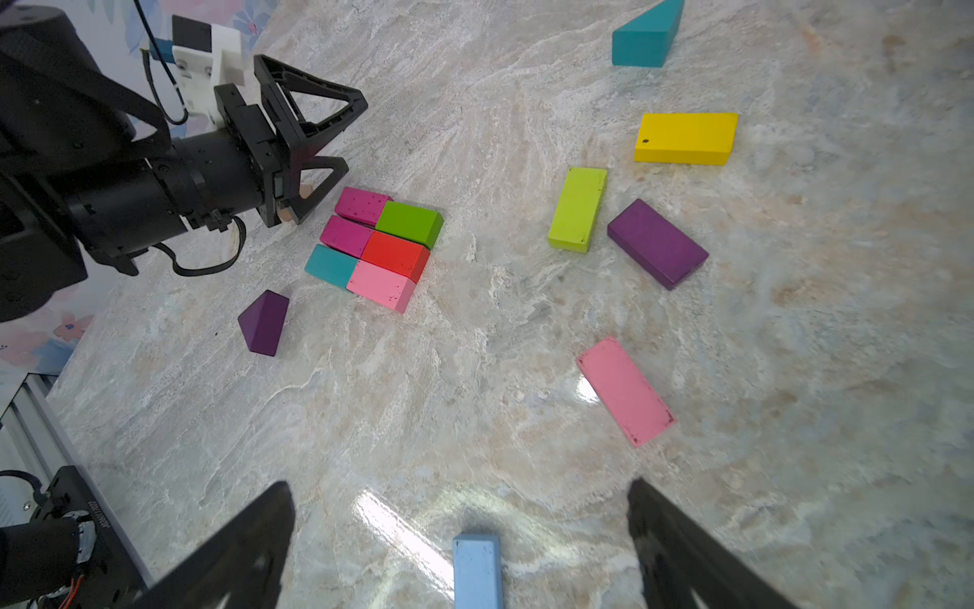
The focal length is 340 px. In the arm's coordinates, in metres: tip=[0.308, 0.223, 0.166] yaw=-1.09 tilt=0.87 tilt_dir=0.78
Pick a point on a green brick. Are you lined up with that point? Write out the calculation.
Green brick: pixel (576, 212)
Where the gripper would land, going straight down: (543, 466)
Error right in the image ≈ 0.039 m
Error up in the image ≈ 0.167 m
Image right, in the arm's axes = (cos(yaw), sin(yaw)) = (cos(-1.09), sin(-1.09)) = (0.462, -0.887)
Image up, in the arm's axes = (-sin(yaw), cos(yaw)) = (0.887, 0.462)
Move = error right × image right + error up × image up = 0.039 × (0.462, -0.887) + 0.167 × (0.887, 0.462) = (0.166, 0.043) m
New position = tip + move = (0.308, 0.223) + (0.166, 0.043) = (0.474, 0.266) m
Distance to move = √(0.166² + 0.043²) = 0.171 m
Lined up (within 0.02 m)? 0.171 ≥ 0.02, so no
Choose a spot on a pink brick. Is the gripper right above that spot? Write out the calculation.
Pink brick: pixel (627, 394)
Where the gripper would land, going straight down: (543, 466)
Error right in the image ≈ 0.057 m
Error up in the image ≈ 0.040 m
Image right, in the arm's axes = (cos(yaw), sin(yaw)) = (cos(-1.09), sin(-1.09)) = (0.462, -0.887)
Image up, in the arm's axes = (-sin(yaw), cos(yaw)) = (0.887, 0.462)
Move = error right × image right + error up × image up = 0.057 × (0.462, -0.887) + 0.040 × (0.887, 0.462) = (0.062, -0.032) m
New position = tip + move = (0.308, 0.223) + (0.062, -0.032) = (0.370, 0.191) m
Distance to move = √(0.062² + (-0.032)²) = 0.070 m
Lined up (within 0.02 m)? 0.070 ≥ 0.02, so no
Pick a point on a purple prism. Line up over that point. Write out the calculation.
Purple prism: pixel (644, 233)
Where the gripper would land, going straight down: (543, 466)
Error right in the image ≈ 0.082 m
Error up in the image ≈ 0.142 m
Image right, in the arm's axes = (cos(yaw), sin(yaw)) = (cos(-1.09), sin(-1.09)) = (0.462, -0.887)
Image up, in the arm's axes = (-sin(yaw), cos(yaw)) = (0.887, 0.462)
Move = error right × image right + error up × image up = 0.082 × (0.462, -0.887) + 0.142 × (0.887, 0.462) = (0.164, -0.007) m
New position = tip + move = (0.308, 0.223) + (0.164, -0.007) = (0.472, 0.216) m
Distance to move = √(0.164² + (-0.007)²) = 0.164 m
Lined up before moving (within 0.02 m)? 0.164 ≥ 0.02, so no
